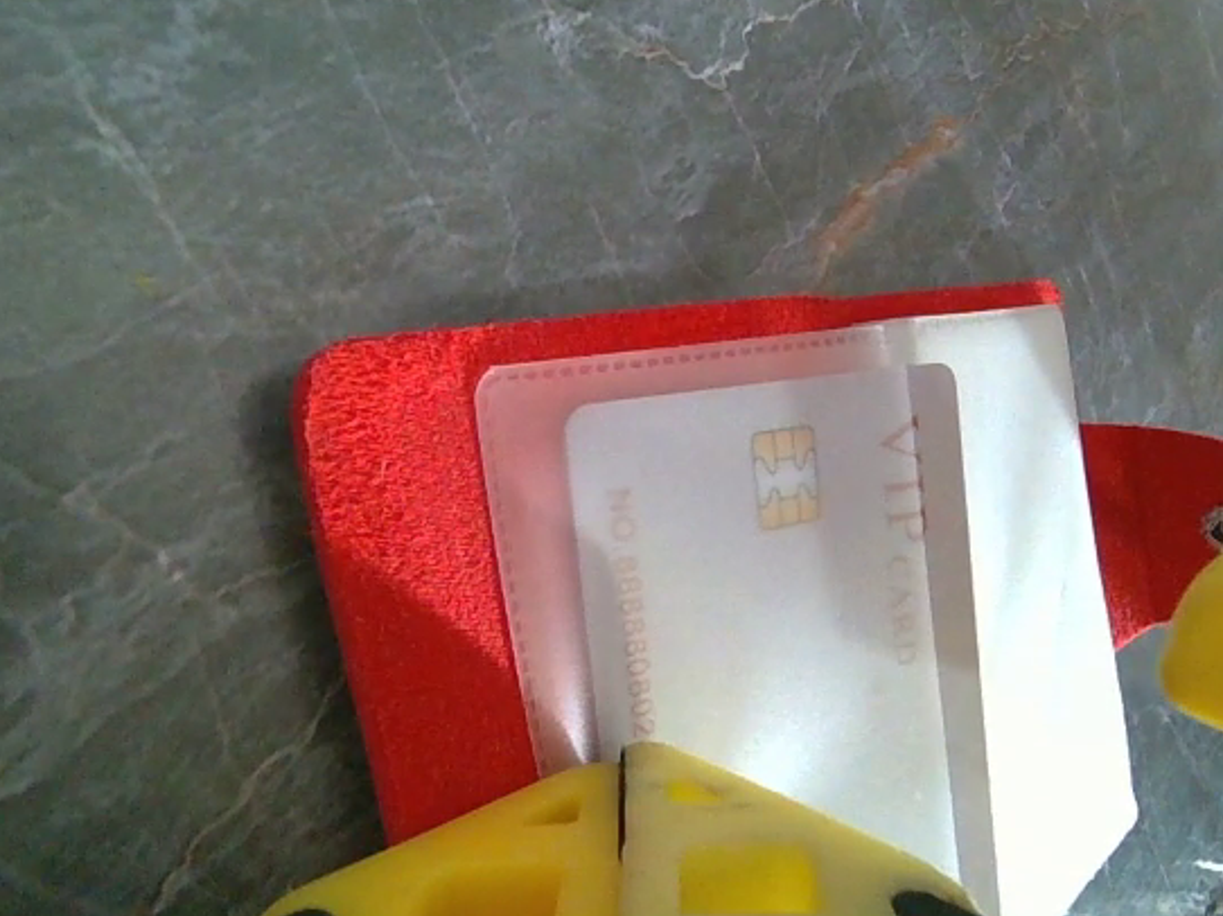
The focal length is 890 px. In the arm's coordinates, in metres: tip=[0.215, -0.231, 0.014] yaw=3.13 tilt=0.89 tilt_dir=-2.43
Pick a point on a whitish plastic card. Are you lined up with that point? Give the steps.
Whitish plastic card: at (750, 628)
Spot straight below the gripper: (597, 786)
Offset right in the picture ≈ 0.015 m
Offset up in the picture ≈ 0.016 m
Picture right, in the arm's axes = (cos(yaw), sin(yaw)) = (cos(3.13), sin(3.13)) = (-1.000, 0.012)
Picture up, in the arm's axes = (-sin(yaw), cos(yaw)) = (-0.012, -1.000)
Move = offset right · picture right + offset up · picture up = 0.015 · (-1.000, 0.012) + 0.016 · (-0.012, -1.000) = (-0.015, -0.016) m
New position = tip + move = (0.215, -0.231) + (-0.015, -0.016) = (0.200, -0.247) m
Distance to move = √((-0.015)² + (-0.016)²) = 0.022 m
Lined up (within 0.02 m)? 0.022 ≥ 0.02, so no
